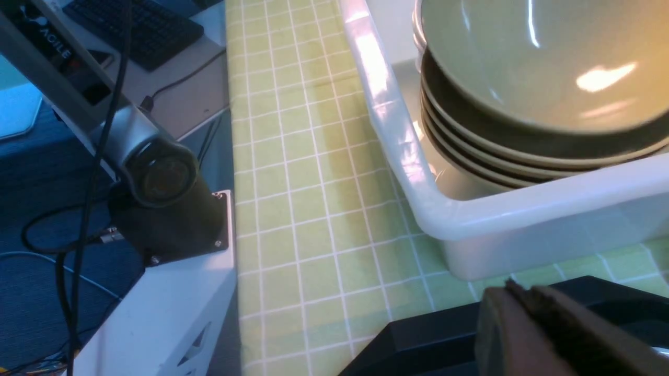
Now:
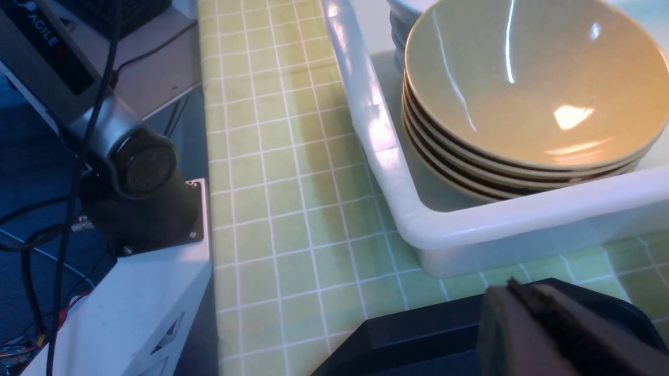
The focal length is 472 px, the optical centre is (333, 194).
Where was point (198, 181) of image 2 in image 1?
[224, 193]
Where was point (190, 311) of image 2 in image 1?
[216, 321]
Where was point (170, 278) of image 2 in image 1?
[195, 286]
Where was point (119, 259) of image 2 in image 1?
[147, 269]
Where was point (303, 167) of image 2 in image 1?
[326, 174]
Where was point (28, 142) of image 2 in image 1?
[74, 175]
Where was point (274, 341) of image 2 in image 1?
[297, 346]
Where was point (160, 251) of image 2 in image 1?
[187, 260]
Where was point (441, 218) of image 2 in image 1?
[461, 206]
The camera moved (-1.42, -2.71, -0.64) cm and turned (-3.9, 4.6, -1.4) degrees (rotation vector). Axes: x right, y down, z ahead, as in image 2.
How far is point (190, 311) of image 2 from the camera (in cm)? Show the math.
Same point in image 1: (216, 321)
Lens distortion: small
With the camera's turn undone = (216, 321) rotated by (3.9, -4.6, 1.4) degrees = (174, 286)
Shift in y = 286 − 311 = -25 px
Pixels from centre = 286 − 194 = 92 px
Depth = (focal length × move down − pixels from centre × move ahead) ÷ shift = (472 × (-2.71) − 92 × (-0.64)) ÷ (-25) = (-1279.12 − (-58.88)) ÷ (-25) = -1220.24 ÷ (-25) = 48.8 cm
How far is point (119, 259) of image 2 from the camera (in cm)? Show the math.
Same point in image 1: (147, 269)
Lens distortion: small
With the camera's turn undone = (147, 269) rotated by (3.9, -4.6, 1.4) degrees = (102, 233)
Shift in y = 233 − 259 = -26 px
Pixels from centre = 233 − 194 = 39 px
Depth = (focal length × move down − pixels from centre × move ahead) ÷ shift = (472 × (-2.71) − 39 × (-0.64)) ÷ (-26) = (-1279.12 − (-24.96)) ÷ (-26) = -1254.16 ÷ (-26) = 48.2 cm
